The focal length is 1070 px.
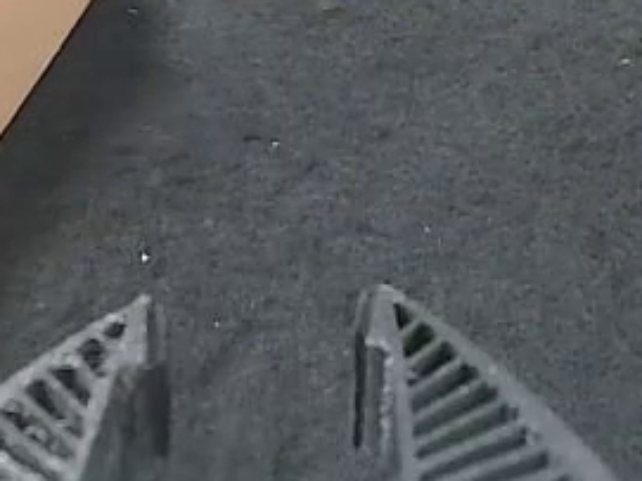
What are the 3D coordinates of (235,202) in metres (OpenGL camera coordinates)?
(-0.023, 0.010, -0.290)

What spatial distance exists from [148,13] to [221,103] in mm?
49

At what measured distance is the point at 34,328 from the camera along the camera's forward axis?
0.276m

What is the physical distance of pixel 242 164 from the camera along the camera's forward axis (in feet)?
0.974

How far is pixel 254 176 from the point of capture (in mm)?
294

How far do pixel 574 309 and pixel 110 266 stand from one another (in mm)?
119

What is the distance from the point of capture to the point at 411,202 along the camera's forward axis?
282 millimetres

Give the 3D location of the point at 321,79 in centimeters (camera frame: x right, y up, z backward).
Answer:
(0.0, 4.7, -31.1)

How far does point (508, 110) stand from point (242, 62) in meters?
0.081

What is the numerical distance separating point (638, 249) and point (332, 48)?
10.7 cm

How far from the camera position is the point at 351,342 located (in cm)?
26.0

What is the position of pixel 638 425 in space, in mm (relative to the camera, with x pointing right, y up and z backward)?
(68, -40, -242)

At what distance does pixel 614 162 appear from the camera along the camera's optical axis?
28.1 centimetres

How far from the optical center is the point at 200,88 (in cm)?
31.5

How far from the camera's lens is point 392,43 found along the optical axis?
315 mm

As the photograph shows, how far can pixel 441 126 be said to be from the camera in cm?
29.5

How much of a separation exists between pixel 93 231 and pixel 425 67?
10.6cm
